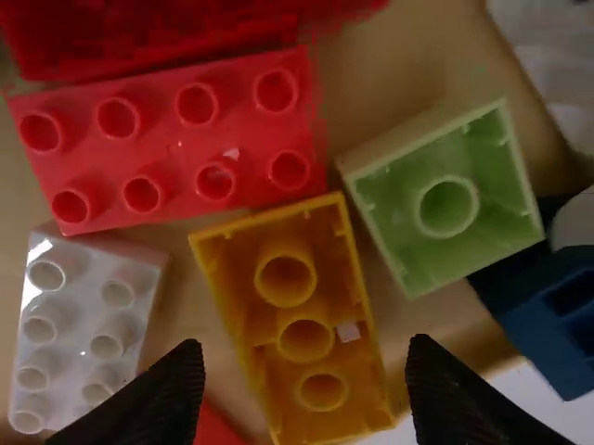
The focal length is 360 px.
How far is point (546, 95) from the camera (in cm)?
8.6
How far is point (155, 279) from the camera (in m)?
0.092
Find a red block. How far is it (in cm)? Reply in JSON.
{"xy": [177, 140], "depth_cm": 7.8}
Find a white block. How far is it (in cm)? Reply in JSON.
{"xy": [79, 324], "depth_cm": 9.5}
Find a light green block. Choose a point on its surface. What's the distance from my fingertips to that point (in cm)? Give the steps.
Where the fingertips would meet: at (306, 357), depth: about 9.5 cm
Light green block: at (447, 198), depth: about 7.9 cm
Ahead = object depth - fingertip depth = 7.9 - 9.5 = -1.6 cm
Right of the fingertips: about 3.1 cm
Down from the fingertips: about -4.0 cm
Straight-line distance = sqrt(ahead^2 + right^2 + down^2) = sqrt((-1.6)^2 + 3.1^2 + (-4.0)^2) = 5.3 cm
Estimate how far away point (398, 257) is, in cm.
8.3
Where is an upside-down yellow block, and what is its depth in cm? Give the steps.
Location: (316, 337)
Edges: (236, 343), (369, 308)
Apparent size = sqrt((369 - 236)^2 + (343 - 308)^2) = 138 px
Actual size: about 3.2 cm
Depth = focal length * actual size / apparent size = 360 * 3.2 / 138 = 8.3 cm
